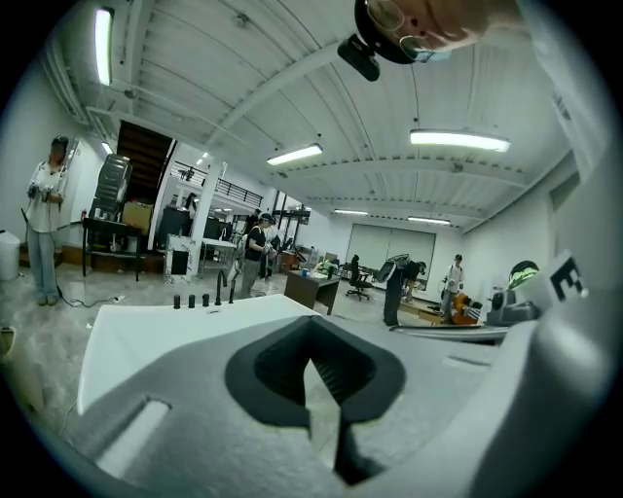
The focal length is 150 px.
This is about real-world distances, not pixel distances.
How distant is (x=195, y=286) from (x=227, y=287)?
1.978 ft

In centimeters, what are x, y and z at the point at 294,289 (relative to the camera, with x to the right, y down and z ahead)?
(-21.5, 55.7, 181.7)

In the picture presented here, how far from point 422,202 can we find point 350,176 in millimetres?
2119

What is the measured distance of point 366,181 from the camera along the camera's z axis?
3.096 metres

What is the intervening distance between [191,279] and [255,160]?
2985mm

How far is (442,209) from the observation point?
2.974 metres

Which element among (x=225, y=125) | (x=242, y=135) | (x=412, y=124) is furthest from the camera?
(x=242, y=135)

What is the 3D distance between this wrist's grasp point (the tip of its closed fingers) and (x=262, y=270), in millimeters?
3697

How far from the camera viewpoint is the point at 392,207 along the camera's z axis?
12.273ft

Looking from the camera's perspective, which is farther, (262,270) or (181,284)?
(262,270)

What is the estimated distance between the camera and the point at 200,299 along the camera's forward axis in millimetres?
1850

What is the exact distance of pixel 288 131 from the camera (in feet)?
6.588

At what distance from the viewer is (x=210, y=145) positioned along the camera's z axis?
7.449 ft

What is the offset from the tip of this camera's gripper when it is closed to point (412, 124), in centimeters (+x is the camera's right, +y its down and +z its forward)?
(122.9, -155.3, 115.8)

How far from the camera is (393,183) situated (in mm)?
2823

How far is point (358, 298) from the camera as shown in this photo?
3816mm

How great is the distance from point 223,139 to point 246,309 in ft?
10.513

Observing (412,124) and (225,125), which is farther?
(225,125)

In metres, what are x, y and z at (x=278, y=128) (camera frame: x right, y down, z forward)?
(-0.519, -1.880, 1.953)

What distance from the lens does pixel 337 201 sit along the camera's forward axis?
4680mm

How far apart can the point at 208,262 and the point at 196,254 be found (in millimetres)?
440

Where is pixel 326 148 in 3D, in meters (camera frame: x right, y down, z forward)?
(0.266, -1.705, 2.272)

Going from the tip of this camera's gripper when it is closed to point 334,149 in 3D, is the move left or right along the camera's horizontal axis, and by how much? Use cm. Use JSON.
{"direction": "right", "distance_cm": 39.2}

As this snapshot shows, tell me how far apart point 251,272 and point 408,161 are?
310.8 cm

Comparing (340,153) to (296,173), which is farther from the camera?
(296,173)

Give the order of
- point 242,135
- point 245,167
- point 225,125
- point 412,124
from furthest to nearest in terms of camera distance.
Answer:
1. point 245,167
2. point 242,135
3. point 225,125
4. point 412,124

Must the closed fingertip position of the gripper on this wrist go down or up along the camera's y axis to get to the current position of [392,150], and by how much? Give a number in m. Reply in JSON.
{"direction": "up", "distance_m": 1.548}
